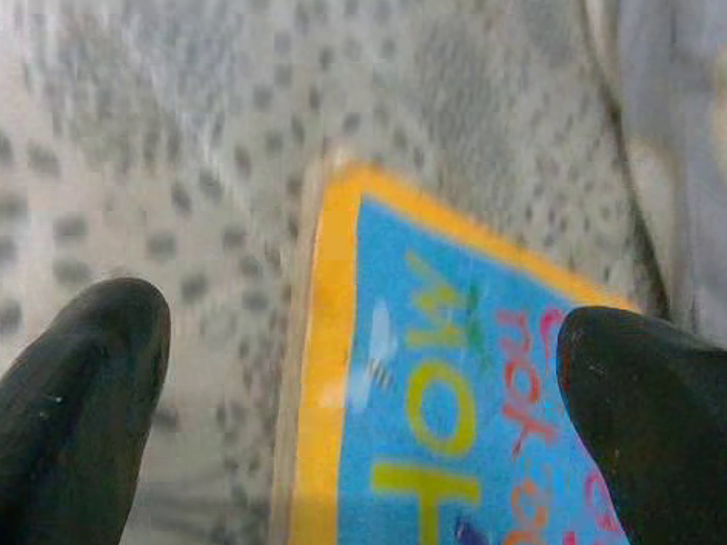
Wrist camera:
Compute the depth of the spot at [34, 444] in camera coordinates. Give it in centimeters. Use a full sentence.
From the viewpoint of this photo, the spot at [34, 444] is 5.9 cm away.
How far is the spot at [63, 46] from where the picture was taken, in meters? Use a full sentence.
From the lens, the spot at [63, 46] is about 0.155 m away.
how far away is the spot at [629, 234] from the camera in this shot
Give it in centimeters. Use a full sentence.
The spot at [629, 234] appears at a camera distance of 29.6 cm.
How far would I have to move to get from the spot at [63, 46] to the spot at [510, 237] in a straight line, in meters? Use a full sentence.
A straight line from the spot at [63, 46] to the spot at [510, 237] would be 0.164 m long.
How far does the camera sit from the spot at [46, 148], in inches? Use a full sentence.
Looking through the camera, the spot at [46, 148] is about 5.7 in away.
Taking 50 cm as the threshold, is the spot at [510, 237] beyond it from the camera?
no
